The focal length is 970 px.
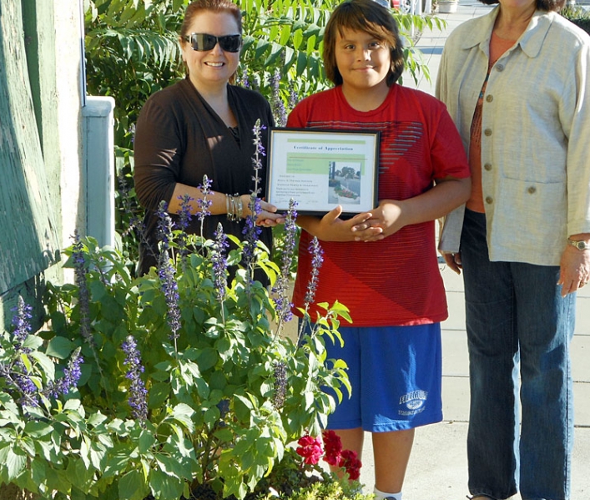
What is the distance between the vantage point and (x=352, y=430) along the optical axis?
3.70 meters

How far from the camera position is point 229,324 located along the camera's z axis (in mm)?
2704

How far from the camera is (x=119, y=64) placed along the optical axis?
208 inches

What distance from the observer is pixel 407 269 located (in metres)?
3.52

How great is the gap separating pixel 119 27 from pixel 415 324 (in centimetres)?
258

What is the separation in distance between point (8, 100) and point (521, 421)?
2306 mm

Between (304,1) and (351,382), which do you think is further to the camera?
(304,1)

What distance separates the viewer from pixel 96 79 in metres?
5.51

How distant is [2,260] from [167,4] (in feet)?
10.3

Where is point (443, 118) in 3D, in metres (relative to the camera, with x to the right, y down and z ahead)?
(0.54, -0.48, 3.46)

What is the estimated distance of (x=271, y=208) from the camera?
334 cm

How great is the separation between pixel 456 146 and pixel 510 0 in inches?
22.2

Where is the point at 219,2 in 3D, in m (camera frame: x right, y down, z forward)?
(-0.28, -0.92, 3.59)

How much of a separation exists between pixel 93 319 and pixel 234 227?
2.81 feet

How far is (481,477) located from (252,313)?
160 cm

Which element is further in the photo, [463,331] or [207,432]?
[463,331]

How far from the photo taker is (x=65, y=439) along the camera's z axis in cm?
251

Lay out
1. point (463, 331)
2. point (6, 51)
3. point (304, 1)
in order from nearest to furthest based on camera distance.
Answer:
point (6, 51) → point (304, 1) → point (463, 331)

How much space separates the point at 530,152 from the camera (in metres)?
3.45

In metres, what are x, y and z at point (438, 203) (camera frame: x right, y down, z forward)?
(0.51, -0.17, 3.43)

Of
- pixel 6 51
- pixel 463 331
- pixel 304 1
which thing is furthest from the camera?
pixel 463 331

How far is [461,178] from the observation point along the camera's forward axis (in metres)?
3.51

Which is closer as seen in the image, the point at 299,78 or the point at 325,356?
the point at 325,356
